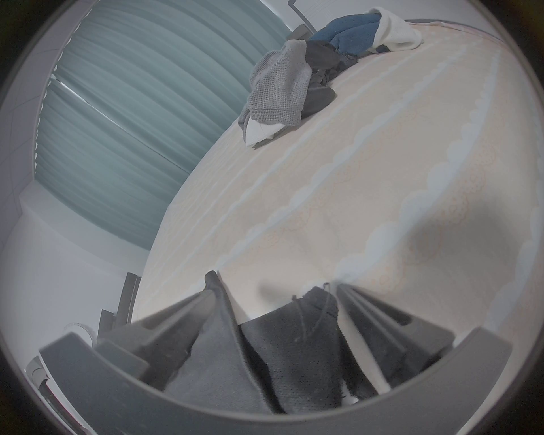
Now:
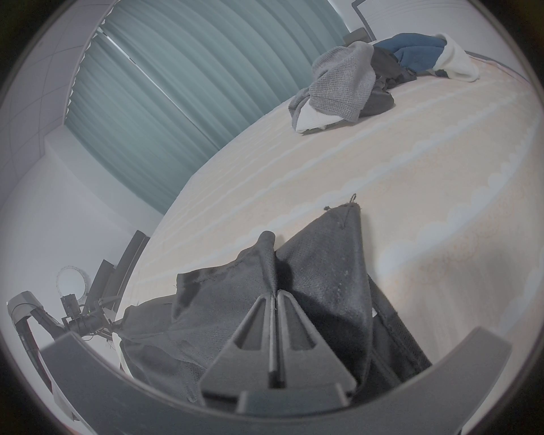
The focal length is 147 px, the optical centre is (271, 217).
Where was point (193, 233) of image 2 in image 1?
[174, 270]
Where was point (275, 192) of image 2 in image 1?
[233, 217]
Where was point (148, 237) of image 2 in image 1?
[139, 277]
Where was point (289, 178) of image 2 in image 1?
[244, 199]
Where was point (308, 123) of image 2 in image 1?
[256, 136]
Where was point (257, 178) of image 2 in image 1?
[218, 204]
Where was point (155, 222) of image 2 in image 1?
[143, 261]
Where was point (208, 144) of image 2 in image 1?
[178, 171]
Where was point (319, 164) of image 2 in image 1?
[268, 180]
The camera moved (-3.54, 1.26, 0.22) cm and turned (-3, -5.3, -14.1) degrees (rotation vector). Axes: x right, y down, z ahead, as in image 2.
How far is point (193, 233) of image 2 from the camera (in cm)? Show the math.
Match in image 1: (174, 270)
Lens distortion: too large to triangulate
Depth by eye ≈ 30.1 cm
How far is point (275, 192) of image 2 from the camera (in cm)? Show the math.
Match in image 1: (233, 217)
Lens distortion: small
With the camera's turn undone = (233, 217) rotated by (3, 5.3, 14.1) degrees = (249, 202)
Shift in x = 249 - 275 = -26 px
Pixels from centre = 249 - 271 = -22 px
Depth = (focal length * move right - pixels from centre * move ahead) / shift = (147 * (-3.54) - (-22) * 0.22) / (-26) = (-520.38 - (-4.84)) / (-26) = -515.54 / (-26) = 19.8 cm
